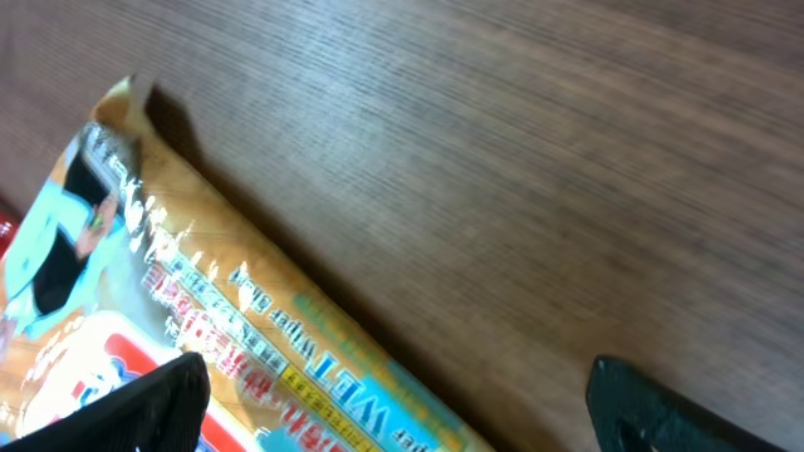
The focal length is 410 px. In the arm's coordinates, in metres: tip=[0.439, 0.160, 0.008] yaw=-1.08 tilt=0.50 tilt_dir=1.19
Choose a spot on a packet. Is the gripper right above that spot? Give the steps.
Packet: at (146, 278)
Where the gripper would land: (422, 345)
Offset right in the image ≈ -0.067 m
Offset up in the image ≈ 0.019 m
Image right, in the arm's axes = (cos(yaw), sin(yaw)) = (cos(-1.08), sin(-1.08)) = (0.471, -0.882)
Image up, in the arm's axes = (-sin(yaw), cos(yaw)) = (0.882, 0.471)
Move = offset right · image right + offset up · image up = -0.067 · (0.471, -0.882) + 0.019 · (0.882, 0.471) = (-0.015, 0.068) m
Goal = tip + move = (0.439, 0.160) + (-0.015, 0.068) = (0.424, 0.228) m
Distance to move = √((-0.015)² + 0.068²) = 0.070 m
Lined up (within 0.02 m)? 0.070 ≥ 0.02, so no
